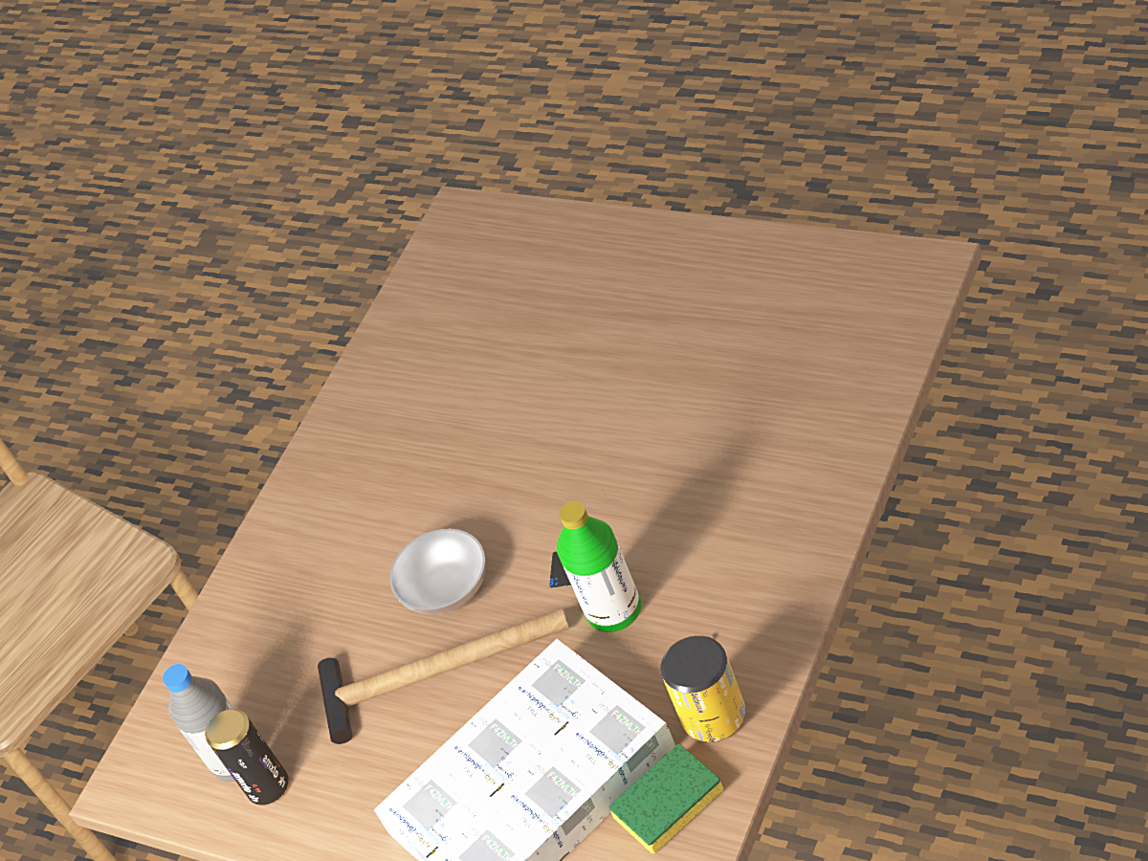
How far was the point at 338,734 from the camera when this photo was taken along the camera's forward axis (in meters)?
2.43

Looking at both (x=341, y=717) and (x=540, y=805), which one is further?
(x=341, y=717)

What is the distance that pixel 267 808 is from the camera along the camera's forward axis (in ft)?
7.93

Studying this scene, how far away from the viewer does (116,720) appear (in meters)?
3.77

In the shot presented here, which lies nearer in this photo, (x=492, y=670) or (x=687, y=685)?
(x=687, y=685)

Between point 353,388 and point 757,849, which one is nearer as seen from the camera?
point 353,388

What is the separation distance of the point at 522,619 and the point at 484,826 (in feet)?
1.03

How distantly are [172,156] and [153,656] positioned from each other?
143.9cm

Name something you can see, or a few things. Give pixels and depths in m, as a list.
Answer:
- box (529, 768): 2.290 m
- can (247, 757): 2.345 m

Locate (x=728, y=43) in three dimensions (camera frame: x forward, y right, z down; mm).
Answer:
(4545, 339, -848)

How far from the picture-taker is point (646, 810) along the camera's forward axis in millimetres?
2253

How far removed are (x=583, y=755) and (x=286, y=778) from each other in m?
0.38

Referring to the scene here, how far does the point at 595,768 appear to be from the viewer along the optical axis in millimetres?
2268

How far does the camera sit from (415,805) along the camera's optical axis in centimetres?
229.8

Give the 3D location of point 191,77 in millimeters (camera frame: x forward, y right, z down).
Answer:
(4989, -919, -848)

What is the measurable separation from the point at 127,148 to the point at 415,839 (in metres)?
2.96

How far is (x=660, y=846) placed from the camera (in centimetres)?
224.3

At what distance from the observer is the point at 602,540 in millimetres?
2351
